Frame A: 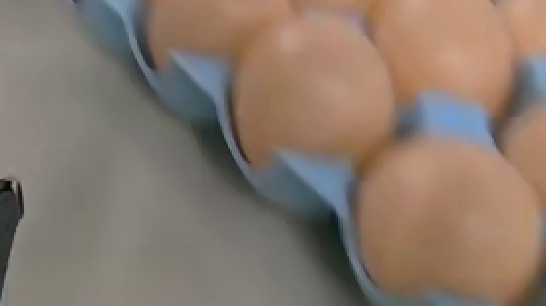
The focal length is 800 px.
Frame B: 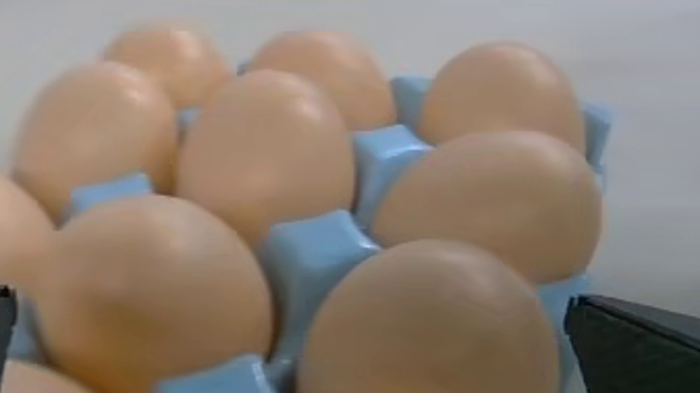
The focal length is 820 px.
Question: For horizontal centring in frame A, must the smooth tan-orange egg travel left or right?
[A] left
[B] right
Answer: [A]

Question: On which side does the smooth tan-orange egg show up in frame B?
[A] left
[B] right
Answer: [A]

